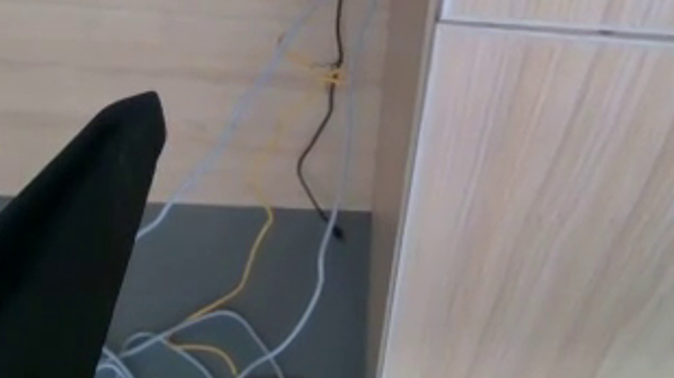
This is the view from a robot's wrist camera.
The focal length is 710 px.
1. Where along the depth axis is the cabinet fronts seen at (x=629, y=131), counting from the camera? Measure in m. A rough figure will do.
Its depth is about 0.47 meters.
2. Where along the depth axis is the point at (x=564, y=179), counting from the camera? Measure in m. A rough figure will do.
Its depth is about 0.51 meters.
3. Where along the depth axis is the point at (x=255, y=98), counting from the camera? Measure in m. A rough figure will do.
Its depth is about 1.19 meters.
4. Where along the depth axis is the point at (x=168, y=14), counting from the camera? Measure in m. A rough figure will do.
Its depth is about 1.08 meters.
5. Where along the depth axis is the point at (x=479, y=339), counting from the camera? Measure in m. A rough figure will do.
Its depth is about 0.70 meters.
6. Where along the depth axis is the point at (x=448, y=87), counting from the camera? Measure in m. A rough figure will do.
Its depth is about 0.45 meters.
